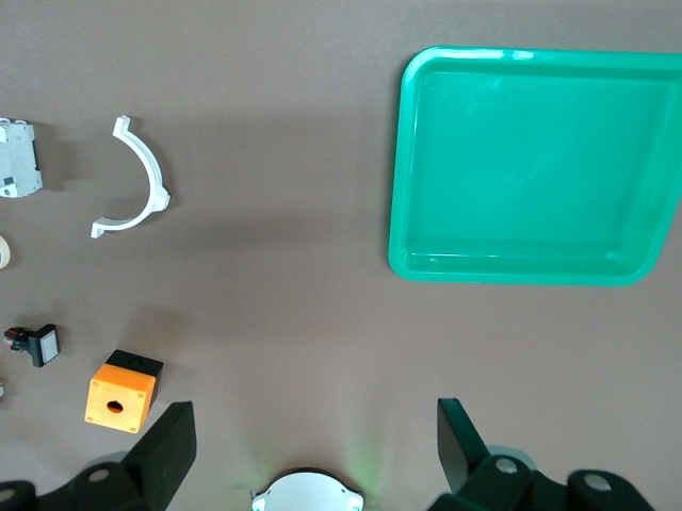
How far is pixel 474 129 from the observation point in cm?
46.5

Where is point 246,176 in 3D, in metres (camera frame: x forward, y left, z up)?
(0.487, 0.115, 0.096)

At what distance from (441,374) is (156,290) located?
418mm

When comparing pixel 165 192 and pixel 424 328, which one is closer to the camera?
pixel 165 192

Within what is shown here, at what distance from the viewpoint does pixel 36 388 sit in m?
0.616

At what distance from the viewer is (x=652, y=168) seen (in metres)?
0.479

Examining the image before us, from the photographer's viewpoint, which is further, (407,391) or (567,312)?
(407,391)

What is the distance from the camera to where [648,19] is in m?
0.422

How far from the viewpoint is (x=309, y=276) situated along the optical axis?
0.540 m

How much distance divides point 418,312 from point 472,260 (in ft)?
0.335

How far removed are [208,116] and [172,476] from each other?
41.3 cm

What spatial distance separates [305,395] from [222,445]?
0.572ft

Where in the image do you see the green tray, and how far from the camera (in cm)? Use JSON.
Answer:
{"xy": [532, 160], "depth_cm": 47.9}

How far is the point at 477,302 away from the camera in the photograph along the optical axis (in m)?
0.556

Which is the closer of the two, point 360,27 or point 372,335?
point 360,27

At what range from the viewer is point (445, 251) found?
525 mm

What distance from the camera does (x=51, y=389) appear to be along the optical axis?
0.617 m

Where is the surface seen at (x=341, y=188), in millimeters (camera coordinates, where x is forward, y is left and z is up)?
(493, 2, 82)
